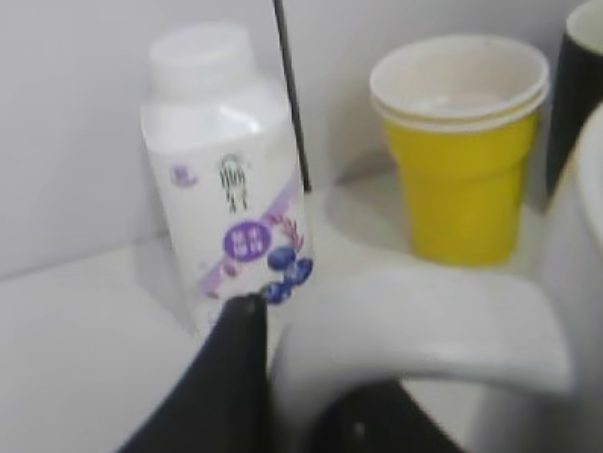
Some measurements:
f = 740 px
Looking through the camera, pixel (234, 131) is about 27 centimeters away.
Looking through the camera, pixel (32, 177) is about 35 centimeters away.
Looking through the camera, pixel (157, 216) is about 38 centimeters away.
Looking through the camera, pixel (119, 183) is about 37 centimeters away.
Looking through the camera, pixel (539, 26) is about 40 centimeters away.
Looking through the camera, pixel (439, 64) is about 34 centimeters away.
